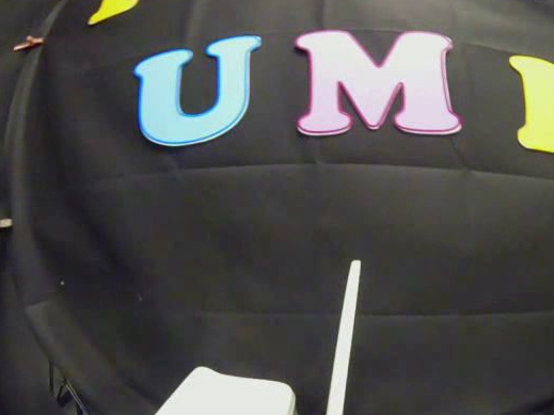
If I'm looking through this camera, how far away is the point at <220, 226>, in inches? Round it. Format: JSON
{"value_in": 34}
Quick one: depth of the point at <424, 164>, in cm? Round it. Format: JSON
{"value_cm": 74}
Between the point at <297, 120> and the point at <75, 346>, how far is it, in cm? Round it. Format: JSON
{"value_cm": 111}
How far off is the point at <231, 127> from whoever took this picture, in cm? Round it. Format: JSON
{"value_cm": 82}
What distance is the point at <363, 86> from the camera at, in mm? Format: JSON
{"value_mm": 755}
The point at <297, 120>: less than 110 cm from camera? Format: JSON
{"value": true}
